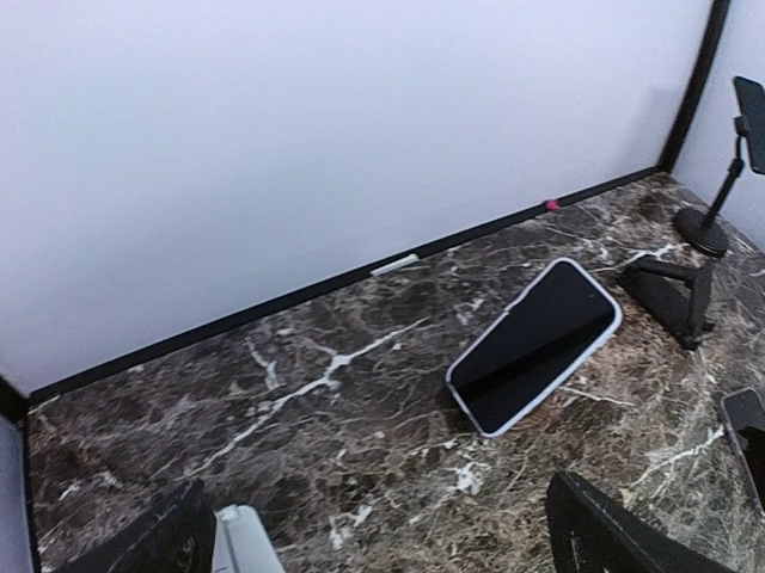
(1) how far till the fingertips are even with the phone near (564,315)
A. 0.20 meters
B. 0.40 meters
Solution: A
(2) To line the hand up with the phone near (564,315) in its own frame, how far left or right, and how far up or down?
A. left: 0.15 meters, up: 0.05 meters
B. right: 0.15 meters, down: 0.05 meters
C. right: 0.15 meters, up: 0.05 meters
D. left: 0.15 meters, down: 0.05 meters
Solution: B
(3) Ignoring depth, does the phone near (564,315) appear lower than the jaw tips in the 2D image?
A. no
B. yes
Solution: A
